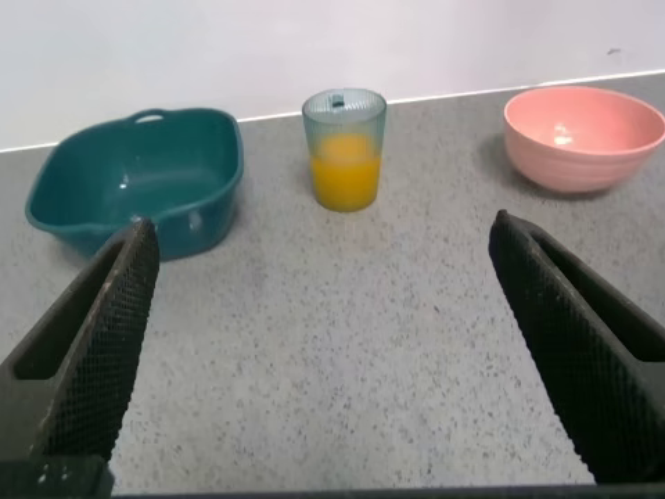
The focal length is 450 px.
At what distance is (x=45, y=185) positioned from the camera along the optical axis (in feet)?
1.42

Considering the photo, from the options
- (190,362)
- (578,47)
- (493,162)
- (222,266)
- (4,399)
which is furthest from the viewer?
(578,47)

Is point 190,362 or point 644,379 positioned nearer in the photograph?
point 644,379

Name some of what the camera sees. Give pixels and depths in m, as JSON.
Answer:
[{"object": "bowl", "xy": [585, 135], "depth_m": 0.528}, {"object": "cup", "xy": [344, 147], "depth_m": 0.433}]

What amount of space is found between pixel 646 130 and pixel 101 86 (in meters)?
0.67

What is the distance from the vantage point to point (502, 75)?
68.7 cm

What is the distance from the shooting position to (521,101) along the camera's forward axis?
517 mm

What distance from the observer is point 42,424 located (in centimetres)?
6.2

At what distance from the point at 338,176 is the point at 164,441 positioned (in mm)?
288

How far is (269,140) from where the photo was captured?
2.031ft

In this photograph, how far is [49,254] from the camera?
46.3 centimetres

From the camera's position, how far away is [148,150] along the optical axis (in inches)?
20.97

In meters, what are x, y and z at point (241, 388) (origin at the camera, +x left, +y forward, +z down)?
(0.070, 0.340, 0.107)

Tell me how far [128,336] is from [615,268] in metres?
0.44

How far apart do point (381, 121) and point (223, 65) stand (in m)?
0.30

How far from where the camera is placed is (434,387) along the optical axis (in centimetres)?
33.8

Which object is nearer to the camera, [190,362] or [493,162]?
[190,362]

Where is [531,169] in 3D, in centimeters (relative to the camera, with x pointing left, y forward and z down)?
(-20.3, 47.9, -8.2)
